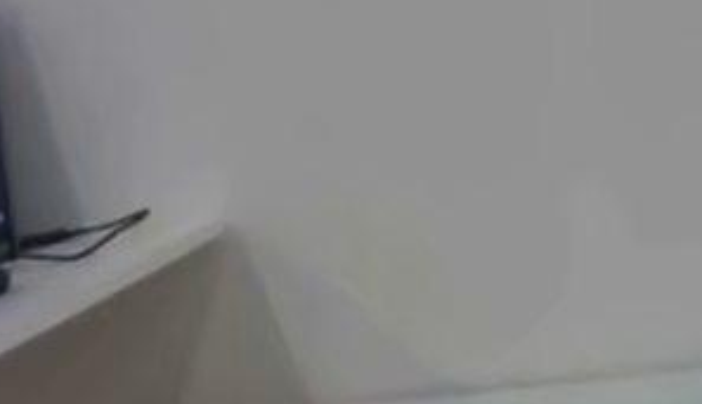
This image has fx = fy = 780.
Prompt: in the picture how much farther away the point at (150, 194) is than the point at (495, 185)
Use cm.
Response: 11.3 cm

Prompt: How far does the camera sit from the point at (242, 322) (cm)?
Response: 81.7 cm

Prompt: Need depth of the point at (284, 185) from the camera. Use cm.
Response: 78.1 cm

